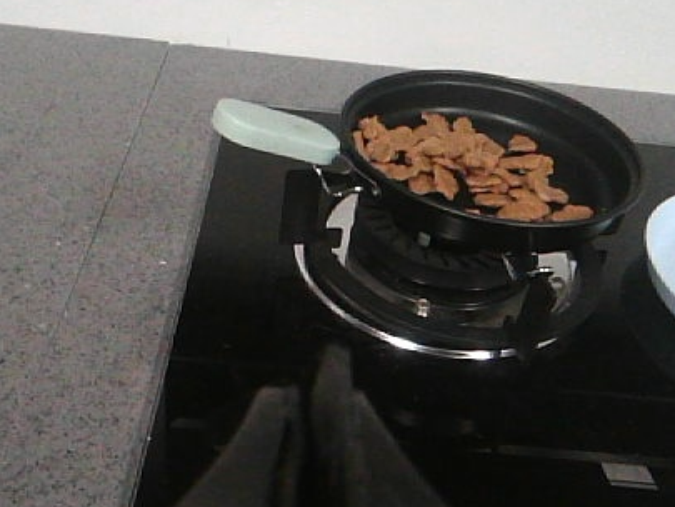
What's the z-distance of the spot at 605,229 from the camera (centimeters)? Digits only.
41.1
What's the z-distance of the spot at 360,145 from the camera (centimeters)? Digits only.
45.1
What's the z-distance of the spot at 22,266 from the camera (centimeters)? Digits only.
45.7
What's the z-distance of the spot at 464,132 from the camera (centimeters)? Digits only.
48.5
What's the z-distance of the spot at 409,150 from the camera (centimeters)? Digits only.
45.6
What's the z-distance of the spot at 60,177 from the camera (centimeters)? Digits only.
53.0
